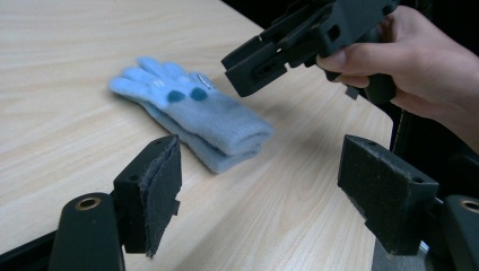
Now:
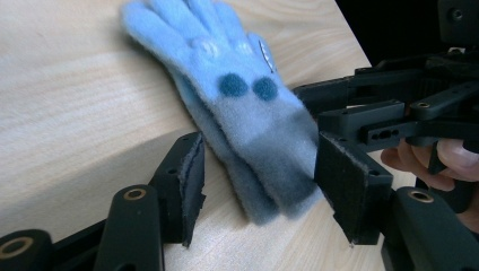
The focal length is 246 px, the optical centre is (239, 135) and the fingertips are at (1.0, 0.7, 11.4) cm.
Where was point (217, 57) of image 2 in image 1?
[163, 86]
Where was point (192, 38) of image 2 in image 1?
[148, 82]
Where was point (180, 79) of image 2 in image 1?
[147, 105]
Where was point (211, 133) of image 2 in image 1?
[174, 129]
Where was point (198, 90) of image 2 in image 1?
[156, 105]
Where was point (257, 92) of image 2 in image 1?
[192, 96]
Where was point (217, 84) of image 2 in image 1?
[165, 98]
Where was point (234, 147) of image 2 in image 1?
[184, 127]
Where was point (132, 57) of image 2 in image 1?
[120, 103]
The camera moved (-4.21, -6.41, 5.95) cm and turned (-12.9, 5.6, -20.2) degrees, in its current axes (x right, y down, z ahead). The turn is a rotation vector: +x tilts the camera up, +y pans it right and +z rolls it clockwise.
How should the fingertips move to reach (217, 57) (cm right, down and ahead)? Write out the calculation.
Match in image 1: (163, 86)
Lens distortion: small
With the camera's turn undone = (163, 86) rotated by (12.9, -5.6, 20.2) degrees = (163, -9)
Parallax in y = -9 - 57 = -66 px
Pixels from centre = -9 - 135 = -144 px
Depth = (focal length · move down - pixels from centre · move ahead) / parallax = (246 · (-6.41) - (-144) · 5.95) / (-66) = (-1576.86 - (-856.8)) / (-66) = -720.06 / (-66) = 10.9 cm
Right of the camera = (x - centre x) · depth / focal length = (217 - 239) · 10.9 / 246 = -1.0 cm
Down from the camera = (y - centre y) · depth / focal length = (57 - 135) · 10.9 / 246 = -3.5 cm
From the fingertips = (right, down, depth) - fingertips = (-1.0, -3.5, 10.9) - (1.0, 0.7, 11.4) = (-2.0, -4.2, -0.5) cm
Between the fingers? no
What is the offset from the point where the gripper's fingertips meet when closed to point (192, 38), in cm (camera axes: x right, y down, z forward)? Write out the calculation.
Match in image 1: (148, 82)
Lens distortion: small
With the camera's turn undone = (148, 82) rotated by (12.9, -5.6, 20.2) degrees = (148, -20)
Parallax in y = -20 - 38 = -58 px
Pixels from centre = -20 - 135 = -155 px
Depth = (focal length · move down - pixels from centre · move ahead) / parallax = (246 · (-6.41) - (-155) · 5.95) / (-58) = (-1576.86 - (-922.25)) / (-58) = -654.61 / (-58) = 11.3 cm
Right of the camera = (x - centre x) · depth / focal length = (192 - 239) · 11.3 / 246 = -2.2 cm
Down from the camera = (y - centre y) · depth / focal length = (38 - 135) · 11.3 / 246 = -4.5 cm
From the fingertips = (right, down, depth) - fingertips = (-2.2, -4.5, 11.3) - (1.0, 0.7, 11.4) = (-3.2, -5.2, -0.1) cm
Between the fingers? no
